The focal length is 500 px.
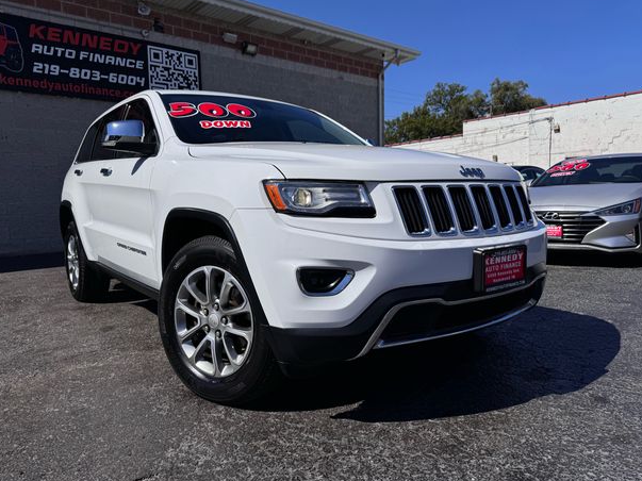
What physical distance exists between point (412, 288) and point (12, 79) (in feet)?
27.9

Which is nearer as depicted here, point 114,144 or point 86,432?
point 86,432

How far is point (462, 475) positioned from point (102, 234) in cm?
300

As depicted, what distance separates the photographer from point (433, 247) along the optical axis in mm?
2020

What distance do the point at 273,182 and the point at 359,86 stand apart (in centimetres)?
1170

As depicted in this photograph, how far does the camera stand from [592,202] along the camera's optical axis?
19.1ft

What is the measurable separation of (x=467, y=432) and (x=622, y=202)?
4.84 m

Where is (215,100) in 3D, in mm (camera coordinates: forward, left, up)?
(3325, 710, 943)

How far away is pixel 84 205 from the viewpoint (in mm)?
4128

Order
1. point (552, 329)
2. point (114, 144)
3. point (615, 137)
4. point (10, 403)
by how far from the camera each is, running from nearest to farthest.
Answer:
point (10, 403), point (114, 144), point (552, 329), point (615, 137)

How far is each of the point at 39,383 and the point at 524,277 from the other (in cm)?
262

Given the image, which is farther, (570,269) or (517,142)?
(517,142)

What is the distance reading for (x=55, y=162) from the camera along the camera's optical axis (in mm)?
8559

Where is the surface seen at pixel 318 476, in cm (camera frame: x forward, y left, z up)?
(180, 1, -85)

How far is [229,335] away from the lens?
7.54 feet

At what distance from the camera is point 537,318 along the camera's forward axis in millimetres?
3779

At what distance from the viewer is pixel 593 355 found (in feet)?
9.77

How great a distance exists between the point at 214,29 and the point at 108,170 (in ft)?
25.3

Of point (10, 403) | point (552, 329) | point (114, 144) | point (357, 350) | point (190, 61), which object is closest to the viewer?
point (357, 350)

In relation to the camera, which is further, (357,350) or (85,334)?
(85,334)

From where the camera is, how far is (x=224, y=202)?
7.05ft

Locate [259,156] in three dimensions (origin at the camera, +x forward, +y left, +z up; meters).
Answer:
(2.27, 0.28, 0.38)

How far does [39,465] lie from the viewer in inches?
74.4
